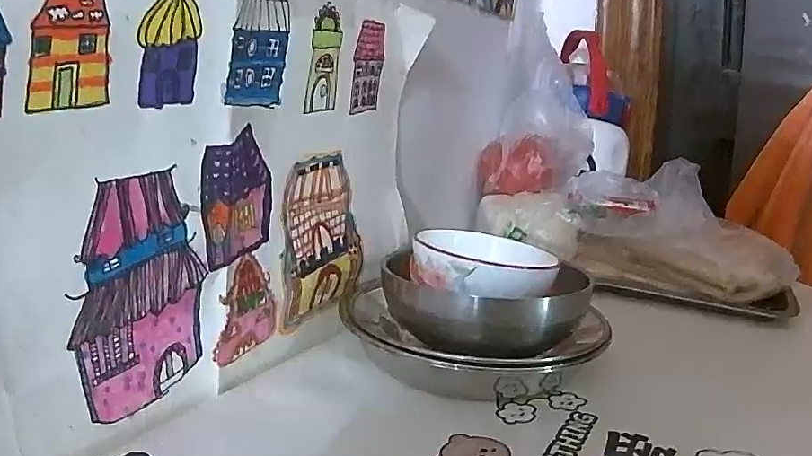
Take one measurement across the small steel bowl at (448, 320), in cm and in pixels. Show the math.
True span ≈ 11.2 cm
Edges: (385, 299), (582, 316)
Span in the image = sqrt((582 - 385)^2 + (316 - 299)^2) = 198 px
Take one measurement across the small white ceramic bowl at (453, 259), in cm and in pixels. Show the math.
True span ≈ 8.2 cm
Edges: (413, 251), (555, 280)
Span in the image = sqrt((555 - 413)^2 + (280 - 251)^2) = 145 px
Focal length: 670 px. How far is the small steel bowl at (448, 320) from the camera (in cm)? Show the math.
Depth = focal length * true span / span in the image = 670 * 11.2 / 198 = 37.9 cm
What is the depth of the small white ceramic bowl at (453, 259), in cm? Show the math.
Depth = focal length * true span / span in the image = 670 * 8.2 / 145 = 37.9 cm
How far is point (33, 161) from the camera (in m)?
0.230
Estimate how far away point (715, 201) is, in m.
0.887
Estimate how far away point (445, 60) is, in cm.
52.9
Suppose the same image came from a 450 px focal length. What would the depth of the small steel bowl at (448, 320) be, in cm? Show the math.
Depth = focal length * true span / span in the image = 450 * 11.2 / 198 = 25.5 cm
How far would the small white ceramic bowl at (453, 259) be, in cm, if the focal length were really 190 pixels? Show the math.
Depth = focal length * true span / span in the image = 190 * 8.2 / 145 = 10.7 cm
